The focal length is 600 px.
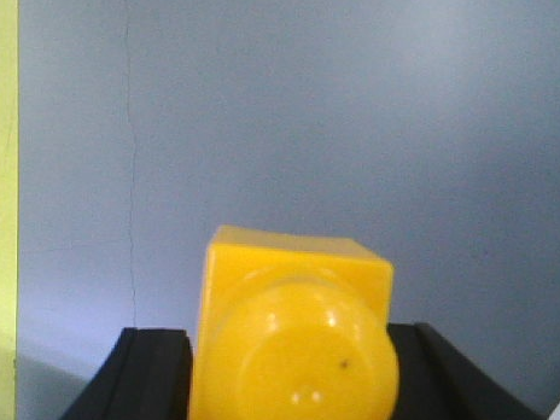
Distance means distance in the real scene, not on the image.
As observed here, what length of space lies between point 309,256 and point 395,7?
124.1 centimetres

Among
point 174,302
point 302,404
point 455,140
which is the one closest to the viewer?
point 302,404

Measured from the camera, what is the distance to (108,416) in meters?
0.10

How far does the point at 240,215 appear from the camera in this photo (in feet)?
3.71

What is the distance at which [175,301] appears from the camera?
1085mm

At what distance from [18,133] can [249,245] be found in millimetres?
1126

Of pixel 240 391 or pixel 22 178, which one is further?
pixel 22 178

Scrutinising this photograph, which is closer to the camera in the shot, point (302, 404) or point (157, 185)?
point (302, 404)

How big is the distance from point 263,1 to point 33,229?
2.083 ft

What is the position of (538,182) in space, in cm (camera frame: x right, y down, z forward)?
(52.4, -5.5, 122.0)

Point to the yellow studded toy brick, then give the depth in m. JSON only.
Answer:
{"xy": [292, 388], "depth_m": 0.093}

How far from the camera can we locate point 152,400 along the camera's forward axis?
101mm

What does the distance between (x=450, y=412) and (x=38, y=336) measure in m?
1.07

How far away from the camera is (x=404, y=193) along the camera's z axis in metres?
1.18

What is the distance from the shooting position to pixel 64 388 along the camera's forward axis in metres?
1.04

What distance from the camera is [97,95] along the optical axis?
114.8cm

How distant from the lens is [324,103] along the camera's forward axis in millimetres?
1194

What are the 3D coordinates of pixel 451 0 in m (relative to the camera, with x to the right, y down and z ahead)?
(0.364, -0.445, 1.275)
